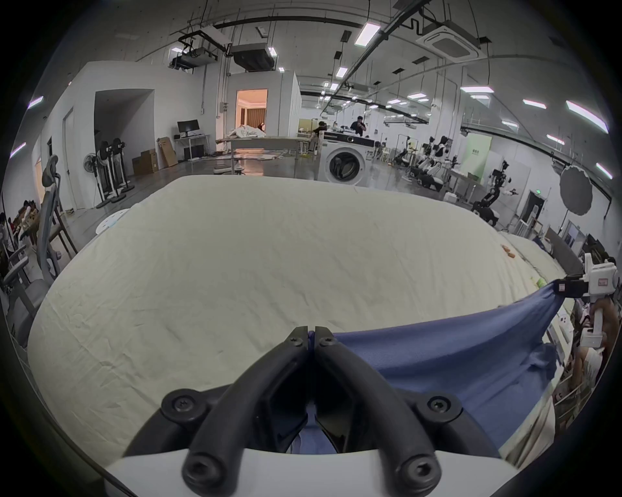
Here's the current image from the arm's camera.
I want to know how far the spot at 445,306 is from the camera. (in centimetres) About 31.4 cm
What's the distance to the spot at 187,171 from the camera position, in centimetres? About 336.6 cm
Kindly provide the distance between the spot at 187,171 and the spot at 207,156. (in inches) About 79.5 in
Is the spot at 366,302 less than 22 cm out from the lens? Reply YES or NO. NO
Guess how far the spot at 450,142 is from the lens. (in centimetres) About 486.9 cm
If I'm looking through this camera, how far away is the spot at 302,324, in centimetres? About 26.8 cm
